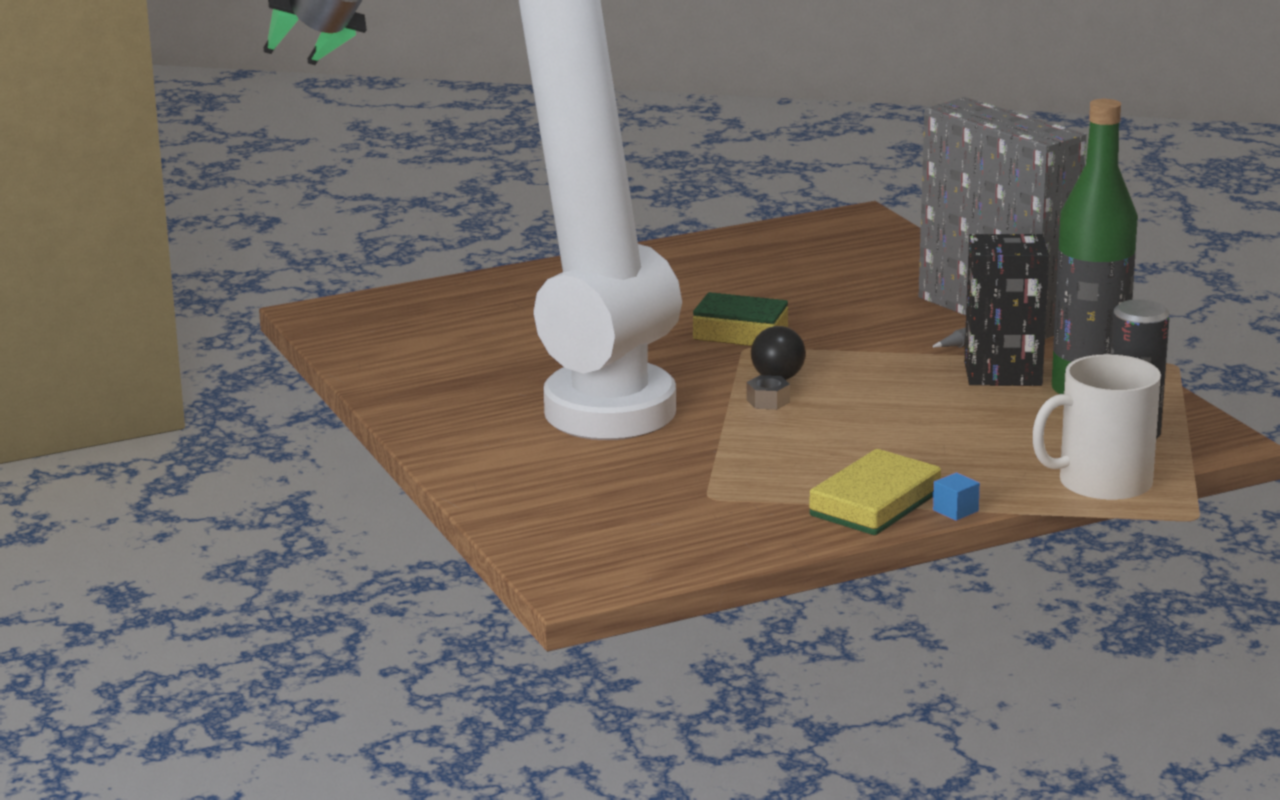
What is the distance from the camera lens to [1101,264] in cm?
262.7

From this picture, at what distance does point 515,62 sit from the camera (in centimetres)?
632.5

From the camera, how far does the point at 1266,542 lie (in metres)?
4.100

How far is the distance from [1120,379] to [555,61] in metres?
0.612

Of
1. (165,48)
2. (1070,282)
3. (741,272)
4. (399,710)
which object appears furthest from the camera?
(165,48)

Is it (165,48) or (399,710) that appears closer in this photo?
(399,710)

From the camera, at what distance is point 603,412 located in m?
2.603

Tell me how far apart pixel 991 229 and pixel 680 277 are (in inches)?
14.89

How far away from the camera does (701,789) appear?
3.475m

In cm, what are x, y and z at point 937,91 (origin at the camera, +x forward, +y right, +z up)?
(612.8, 68.4, 70.9)

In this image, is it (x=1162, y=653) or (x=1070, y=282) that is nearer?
(x=1070, y=282)

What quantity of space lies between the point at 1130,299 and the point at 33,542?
2098 mm

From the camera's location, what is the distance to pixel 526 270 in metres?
3.047

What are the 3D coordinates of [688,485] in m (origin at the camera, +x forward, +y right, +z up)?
(2.522, 0.046, -0.081)

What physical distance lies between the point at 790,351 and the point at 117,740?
134.2 centimetres

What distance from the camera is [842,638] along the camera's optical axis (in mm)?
3840

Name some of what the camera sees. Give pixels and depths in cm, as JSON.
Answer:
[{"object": "box", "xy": [1006, 309], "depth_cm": 269.1}, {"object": "nut", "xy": [768, 392], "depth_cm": 267.2}]

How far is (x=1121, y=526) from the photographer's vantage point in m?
4.157
